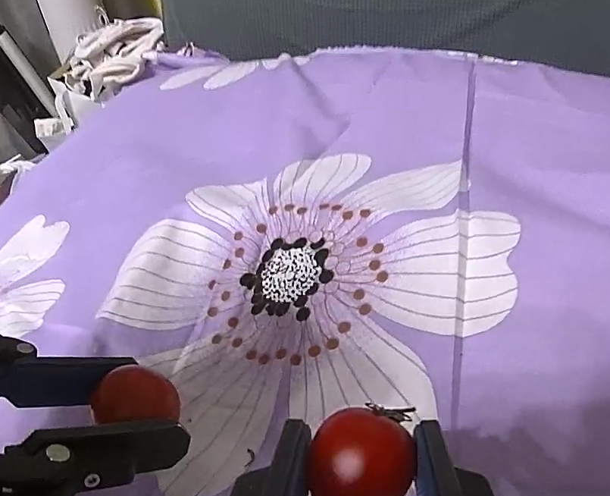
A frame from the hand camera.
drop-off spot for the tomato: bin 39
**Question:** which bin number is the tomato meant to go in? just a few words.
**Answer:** bin 39

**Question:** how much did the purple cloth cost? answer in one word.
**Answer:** unknown

**Question:** Next: the point at 264,60 or the point at 44,0, which is closer to the camera?
**Answer:** The point at 264,60

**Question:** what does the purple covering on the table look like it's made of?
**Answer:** it looks like a thin fabric or plastic sheet.

**Question:** Which of these two is further from the camera: the point at 216,397, the spot seen at 361,478?
**Answer:** The point at 216,397

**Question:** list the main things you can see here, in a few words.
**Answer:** two tomatoes, black grippers, purple floral cloth, cables

